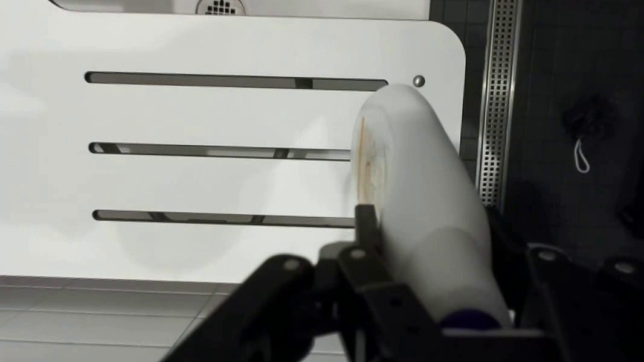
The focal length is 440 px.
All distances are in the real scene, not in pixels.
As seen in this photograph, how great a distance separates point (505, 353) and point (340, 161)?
0.48 meters

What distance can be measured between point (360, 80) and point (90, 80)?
34.2 centimetres

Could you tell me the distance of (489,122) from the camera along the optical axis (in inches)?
40.95

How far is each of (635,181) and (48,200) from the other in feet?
3.93

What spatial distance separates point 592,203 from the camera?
1.05 meters

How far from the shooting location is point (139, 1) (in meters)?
1.08

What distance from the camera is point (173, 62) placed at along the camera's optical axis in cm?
56.1

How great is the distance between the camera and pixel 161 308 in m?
0.62

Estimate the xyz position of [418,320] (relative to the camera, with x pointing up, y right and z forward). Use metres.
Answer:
(-0.029, 0.020, 0.090)

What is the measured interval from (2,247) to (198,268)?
0.877ft

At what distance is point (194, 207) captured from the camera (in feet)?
1.92

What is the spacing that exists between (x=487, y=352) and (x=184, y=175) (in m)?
0.54

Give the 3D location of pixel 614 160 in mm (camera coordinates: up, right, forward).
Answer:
(49, 705, 1028)

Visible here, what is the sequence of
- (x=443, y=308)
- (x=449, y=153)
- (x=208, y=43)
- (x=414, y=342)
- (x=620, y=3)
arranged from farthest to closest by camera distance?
1. (x=620, y=3)
2. (x=208, y=43)
3. (x=449, y=153)
4. (x=443, y=308)
5. (x=414, y=342)

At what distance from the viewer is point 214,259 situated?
0.60 metres

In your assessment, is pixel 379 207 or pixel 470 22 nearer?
pixel 379 207

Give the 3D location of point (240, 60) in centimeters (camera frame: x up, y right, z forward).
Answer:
(14.8, -9.9, 55.3)

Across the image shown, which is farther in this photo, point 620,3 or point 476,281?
point 620,3

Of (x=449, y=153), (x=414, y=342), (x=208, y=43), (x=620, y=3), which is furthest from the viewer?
(x=620, y=3)

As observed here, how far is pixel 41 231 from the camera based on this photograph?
613mm

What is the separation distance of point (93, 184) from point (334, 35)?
1.191 ft

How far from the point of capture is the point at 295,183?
0.57 metres

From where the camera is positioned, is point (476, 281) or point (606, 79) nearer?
point (476, 281)
